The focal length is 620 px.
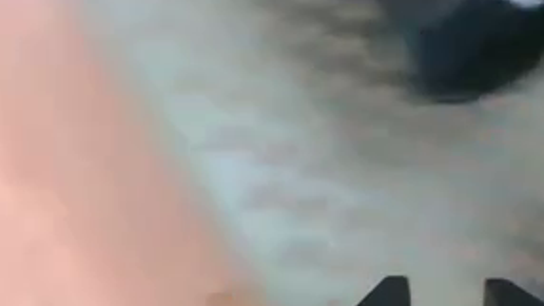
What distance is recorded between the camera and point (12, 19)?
0.30 m

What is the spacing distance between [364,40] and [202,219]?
0.14 metres

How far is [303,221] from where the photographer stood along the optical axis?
0.15m

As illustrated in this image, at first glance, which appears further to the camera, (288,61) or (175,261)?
(175,261)

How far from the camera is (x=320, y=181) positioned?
0.15 metres

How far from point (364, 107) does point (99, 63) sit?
0.17m

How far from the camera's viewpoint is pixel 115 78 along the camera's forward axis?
29.7 cm

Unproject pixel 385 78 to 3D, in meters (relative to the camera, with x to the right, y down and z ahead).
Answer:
(0.031, -0.020, 0.166)

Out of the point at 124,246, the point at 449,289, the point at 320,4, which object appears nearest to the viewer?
the point at 449,289

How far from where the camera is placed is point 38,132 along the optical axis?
0.29 m

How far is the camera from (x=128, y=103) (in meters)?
0.29

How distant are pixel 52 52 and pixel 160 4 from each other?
0.173ft

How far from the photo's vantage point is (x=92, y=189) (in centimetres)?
28.2

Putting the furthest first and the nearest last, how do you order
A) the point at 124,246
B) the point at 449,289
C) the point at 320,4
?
the point at 124,246 > the point at 320,4 > the point at 449,289

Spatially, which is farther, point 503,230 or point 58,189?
point 58,189

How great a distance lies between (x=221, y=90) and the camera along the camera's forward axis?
0.16 m

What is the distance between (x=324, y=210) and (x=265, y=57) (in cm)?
4.2

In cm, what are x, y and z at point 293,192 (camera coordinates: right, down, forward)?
(0.6, 1.0, 15.3)

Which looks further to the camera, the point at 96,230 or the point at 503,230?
the point at 96,230

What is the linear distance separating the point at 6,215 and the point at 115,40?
0.09m

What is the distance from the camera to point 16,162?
281mm

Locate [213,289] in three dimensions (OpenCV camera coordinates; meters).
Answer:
(-0.024, 0.060, 0.276)
